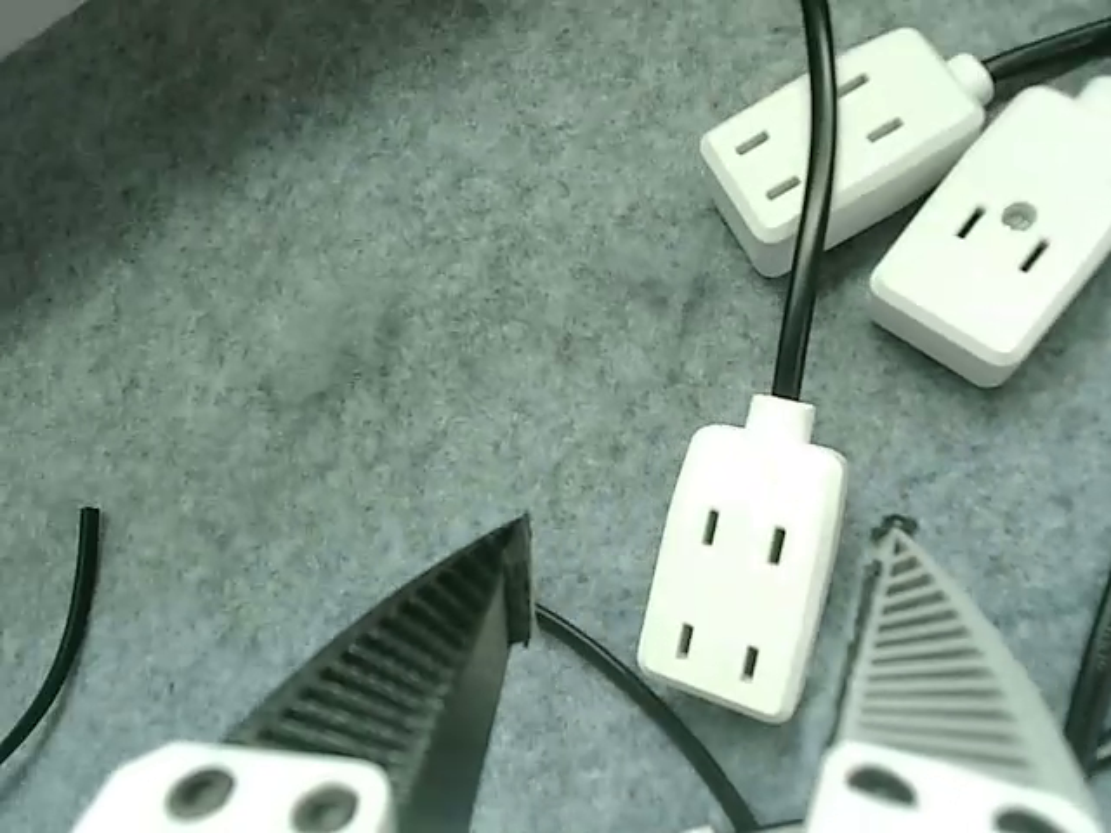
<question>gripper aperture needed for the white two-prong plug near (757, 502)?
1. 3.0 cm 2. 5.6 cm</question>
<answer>1</answer>
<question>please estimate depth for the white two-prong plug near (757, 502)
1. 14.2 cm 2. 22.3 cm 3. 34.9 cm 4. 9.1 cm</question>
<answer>1</answer>
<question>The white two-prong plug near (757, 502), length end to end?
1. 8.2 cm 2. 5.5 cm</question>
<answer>2</answer>
